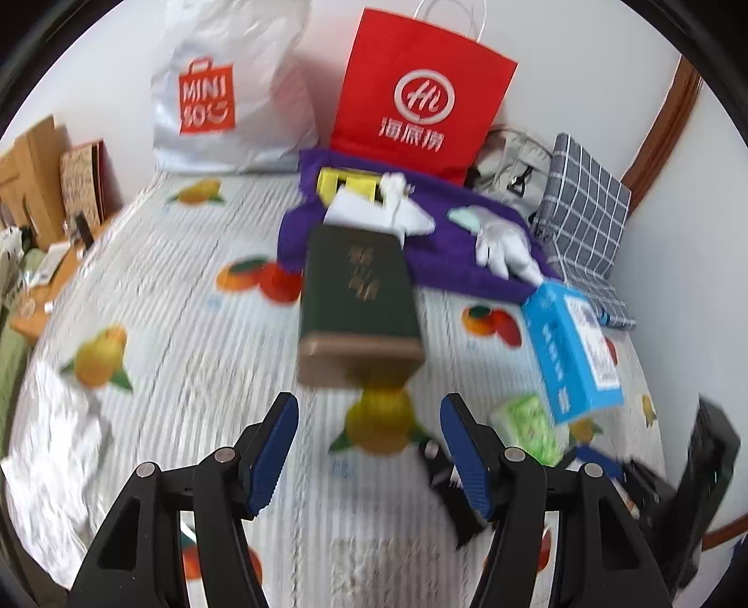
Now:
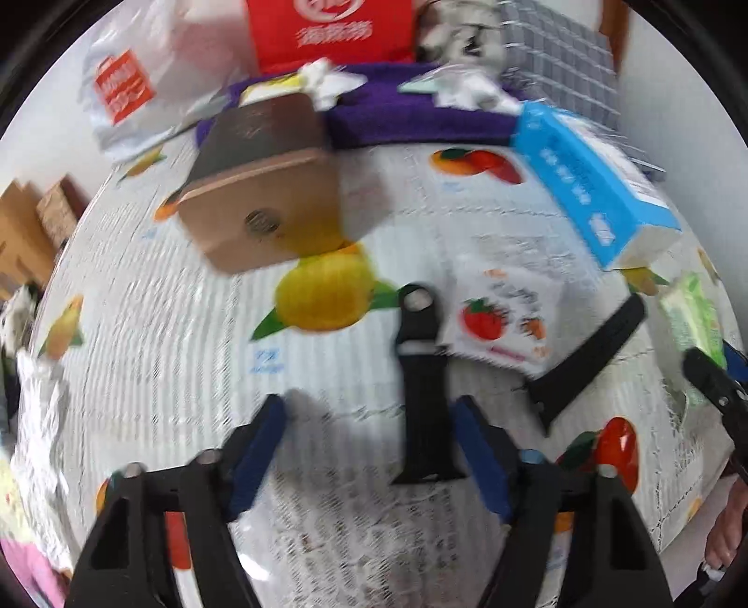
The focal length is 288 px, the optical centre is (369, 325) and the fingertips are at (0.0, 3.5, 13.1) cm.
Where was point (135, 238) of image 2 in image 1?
[195, 296]
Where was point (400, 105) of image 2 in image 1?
[458, 263]
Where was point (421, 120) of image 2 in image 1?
[468, 281]
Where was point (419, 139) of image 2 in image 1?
[458, 290]
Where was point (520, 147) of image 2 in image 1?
[527, 312]
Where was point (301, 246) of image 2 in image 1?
[370, 386]
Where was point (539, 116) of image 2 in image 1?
[552, 300]
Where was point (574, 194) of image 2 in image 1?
[555, 370]
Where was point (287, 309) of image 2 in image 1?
[355, 432]
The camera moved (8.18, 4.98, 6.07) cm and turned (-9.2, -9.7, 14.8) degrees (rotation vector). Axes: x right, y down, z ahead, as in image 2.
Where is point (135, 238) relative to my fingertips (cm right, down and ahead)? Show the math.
Match in image 1: (195, 296)
Lens distortion: too large to triangulate
Estimated depth ~ 18.0 cm
Right of the camera ~ -20.4 cm
Down from the camera ~ -7.6 cm
Offset = (right, down, depth) - fingertips = (-20.4, -7.6, 18.0) - (0.0, 3.5, 13.1) = (-20.4, -11.1, 4.9) cm
Between the fingers? no
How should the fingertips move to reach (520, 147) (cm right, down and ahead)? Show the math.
Match in image 1: (527, 312)
Lens distortion: too large to triangulate
Estimated depth ~ 20.6 cm
Right of the camera ~ 14.3 cm
Down from the camera ~ -16.8 cm
Offset = (right, down, depth) - fingertips = (14.3, -16.8, 20.6) - (0.0, 3.5, 13.1) = (14.3, -20.3, 7.5) cm
Between the fingers? no
